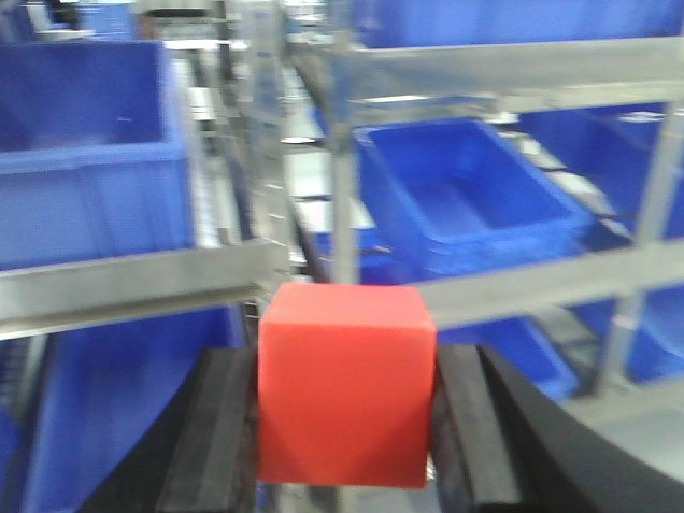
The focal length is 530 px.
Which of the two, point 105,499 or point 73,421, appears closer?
point 105,499

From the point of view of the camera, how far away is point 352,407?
0.335ft

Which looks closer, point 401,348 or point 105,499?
point 105,499

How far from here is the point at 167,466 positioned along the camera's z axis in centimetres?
7.9

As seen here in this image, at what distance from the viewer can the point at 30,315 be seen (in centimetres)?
68.6

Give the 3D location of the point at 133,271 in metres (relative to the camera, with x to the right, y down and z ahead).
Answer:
(-0.267, 0.019, 0.689)

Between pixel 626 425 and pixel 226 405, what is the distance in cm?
169.5

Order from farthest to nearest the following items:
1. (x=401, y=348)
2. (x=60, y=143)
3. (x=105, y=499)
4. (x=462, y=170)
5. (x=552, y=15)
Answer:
(x=462, y=170)
(x=60, y=143)
(x=552, y=15)
(x=401, y=348)
(x=105, y=499)

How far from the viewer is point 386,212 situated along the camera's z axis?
3.641 ft

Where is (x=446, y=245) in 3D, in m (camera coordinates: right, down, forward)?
(0.187, -0.020, 0.952)

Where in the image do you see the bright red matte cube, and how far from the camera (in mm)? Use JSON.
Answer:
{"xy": [345, 375], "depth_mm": 100}

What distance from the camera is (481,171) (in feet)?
4.368

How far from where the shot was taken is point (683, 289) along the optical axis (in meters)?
1.403

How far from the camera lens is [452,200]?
1.345 metres

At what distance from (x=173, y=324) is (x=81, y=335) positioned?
19.3 cm

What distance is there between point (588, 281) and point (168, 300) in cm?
74.4

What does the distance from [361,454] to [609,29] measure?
833mm

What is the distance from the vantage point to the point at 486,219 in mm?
1281
